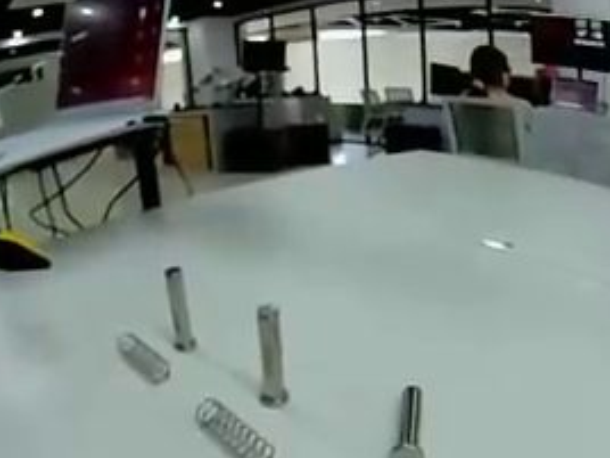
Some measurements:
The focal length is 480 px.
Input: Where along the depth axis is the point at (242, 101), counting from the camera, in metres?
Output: 5.693 m
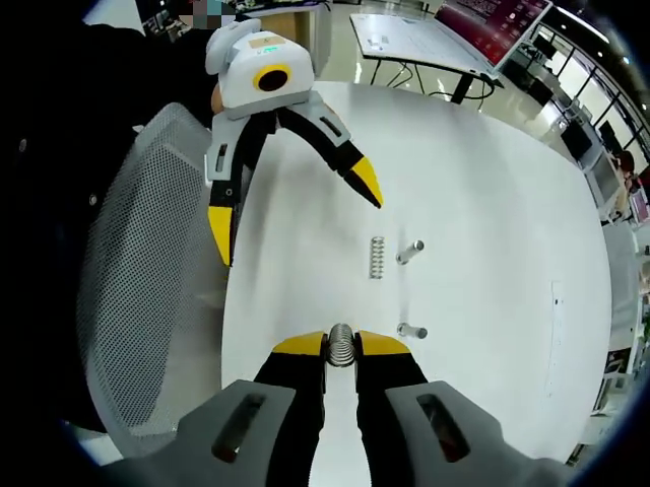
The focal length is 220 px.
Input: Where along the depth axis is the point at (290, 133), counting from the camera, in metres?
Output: 0.340 m
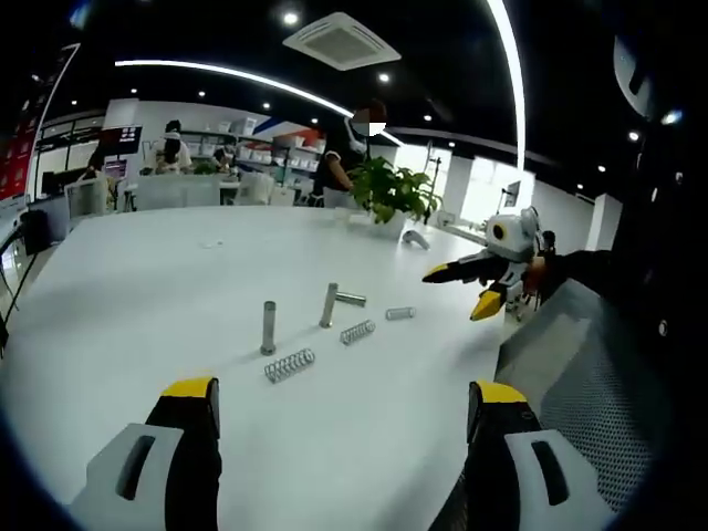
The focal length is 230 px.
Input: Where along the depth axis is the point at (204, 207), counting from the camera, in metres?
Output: 0.921 m
